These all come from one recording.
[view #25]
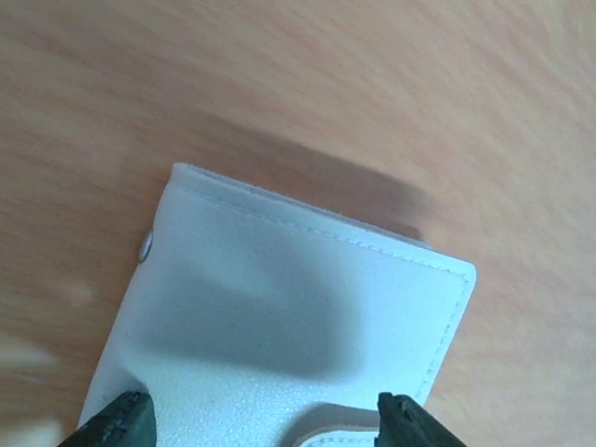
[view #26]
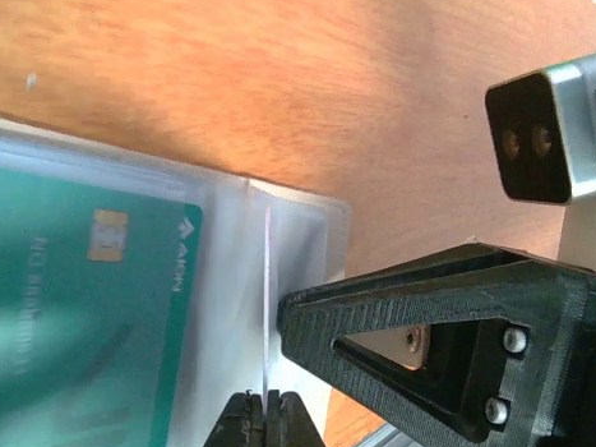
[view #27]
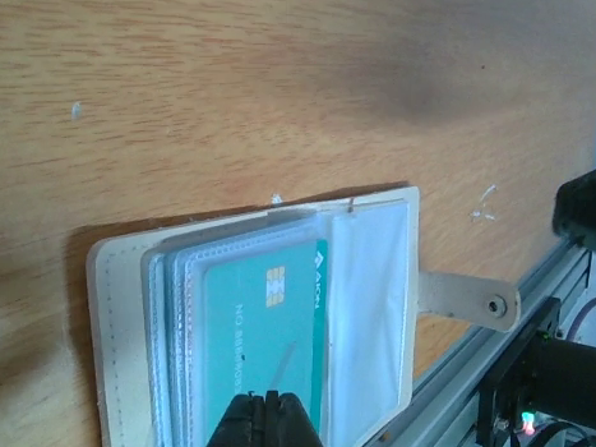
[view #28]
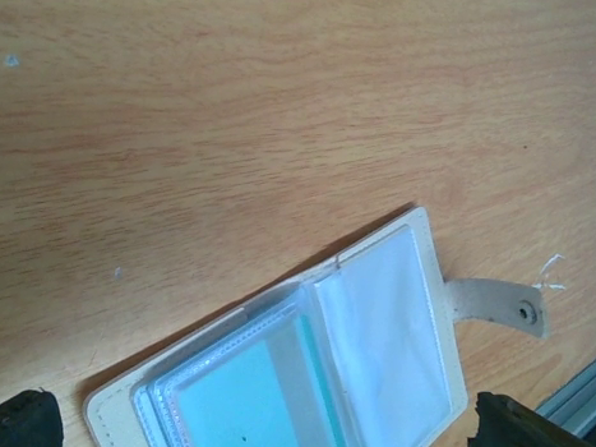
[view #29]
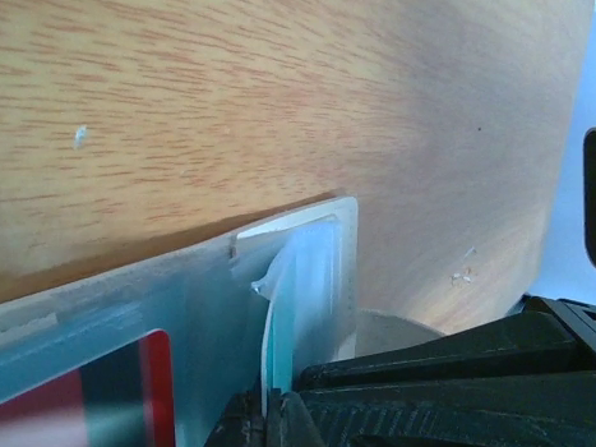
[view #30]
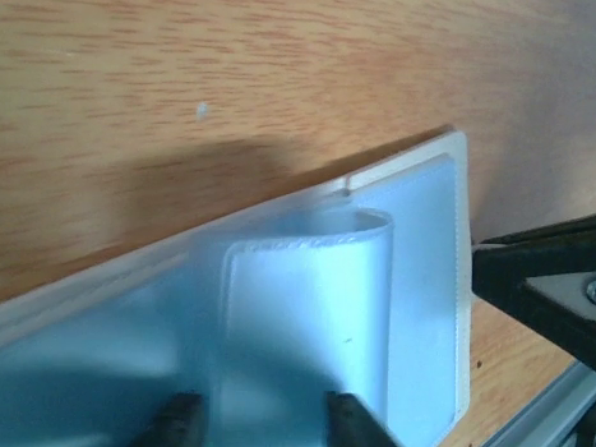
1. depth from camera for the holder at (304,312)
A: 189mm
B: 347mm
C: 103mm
C
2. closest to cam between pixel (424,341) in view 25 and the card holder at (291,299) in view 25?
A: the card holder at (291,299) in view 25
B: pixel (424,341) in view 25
A
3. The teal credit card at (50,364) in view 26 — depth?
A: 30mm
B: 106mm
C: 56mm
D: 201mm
B
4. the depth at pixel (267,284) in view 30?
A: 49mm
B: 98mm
B
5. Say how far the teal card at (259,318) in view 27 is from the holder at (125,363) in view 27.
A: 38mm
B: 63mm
A
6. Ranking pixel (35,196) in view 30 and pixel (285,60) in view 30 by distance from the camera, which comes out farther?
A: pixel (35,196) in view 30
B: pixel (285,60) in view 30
B
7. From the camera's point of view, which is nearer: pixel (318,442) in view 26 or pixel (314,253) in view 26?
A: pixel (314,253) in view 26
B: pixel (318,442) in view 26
B
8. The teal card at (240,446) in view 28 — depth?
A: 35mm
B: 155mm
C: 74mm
B
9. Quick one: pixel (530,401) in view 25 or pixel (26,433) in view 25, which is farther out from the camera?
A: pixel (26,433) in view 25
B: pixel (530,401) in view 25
B
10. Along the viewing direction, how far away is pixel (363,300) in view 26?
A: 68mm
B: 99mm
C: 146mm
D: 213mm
C
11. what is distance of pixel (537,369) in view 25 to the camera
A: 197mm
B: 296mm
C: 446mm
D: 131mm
A
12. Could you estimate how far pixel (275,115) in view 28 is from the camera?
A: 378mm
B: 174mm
B
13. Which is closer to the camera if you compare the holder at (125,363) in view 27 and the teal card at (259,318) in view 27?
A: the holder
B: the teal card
A
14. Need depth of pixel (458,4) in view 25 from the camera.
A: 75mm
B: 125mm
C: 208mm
B
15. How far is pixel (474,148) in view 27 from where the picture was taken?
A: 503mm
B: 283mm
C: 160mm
B
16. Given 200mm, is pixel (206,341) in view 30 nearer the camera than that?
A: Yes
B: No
A
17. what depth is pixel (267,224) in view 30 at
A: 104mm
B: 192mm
A
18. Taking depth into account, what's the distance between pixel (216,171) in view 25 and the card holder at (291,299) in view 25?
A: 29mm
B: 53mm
A
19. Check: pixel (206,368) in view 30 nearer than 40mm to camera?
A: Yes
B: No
B
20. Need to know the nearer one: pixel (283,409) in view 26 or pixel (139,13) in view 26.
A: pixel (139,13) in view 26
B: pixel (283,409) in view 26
B
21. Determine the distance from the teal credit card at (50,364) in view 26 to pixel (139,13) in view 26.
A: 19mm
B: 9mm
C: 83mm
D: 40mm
C
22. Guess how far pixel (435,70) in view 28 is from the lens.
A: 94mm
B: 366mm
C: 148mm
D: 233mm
D
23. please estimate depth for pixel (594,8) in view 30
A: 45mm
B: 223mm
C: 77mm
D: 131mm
B
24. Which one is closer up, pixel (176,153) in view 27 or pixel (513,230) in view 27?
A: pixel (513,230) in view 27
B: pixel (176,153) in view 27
B
